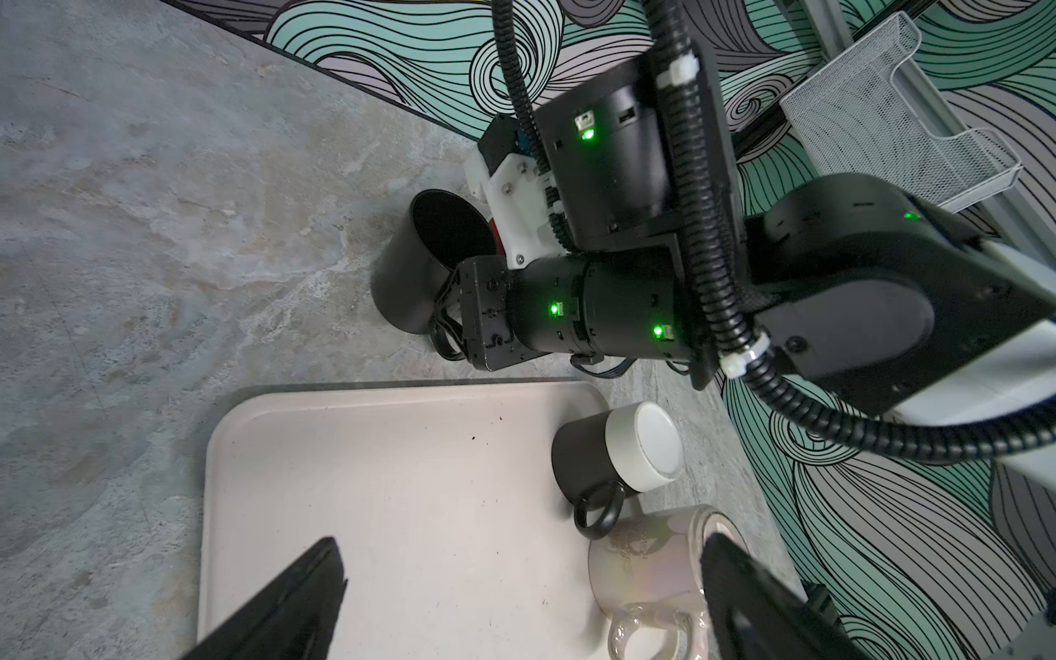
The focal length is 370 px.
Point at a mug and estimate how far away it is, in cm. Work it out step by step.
Location: (617, 450)
Endpoints: (561, 490), (680, 437)
Apparent size = sqrt((680 - 561)^2 + (490 - 437)^2) = 130 px
Actual size ≈ 12.3 cm
Depth = focal length * actual size / apparent size = 370 * 12.3 / 130 = 35.0 cm
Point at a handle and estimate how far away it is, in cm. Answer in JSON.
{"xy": [603, 526], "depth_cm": 31.7}
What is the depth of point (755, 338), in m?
0.131
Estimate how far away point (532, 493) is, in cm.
35.3
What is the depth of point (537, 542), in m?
0.334
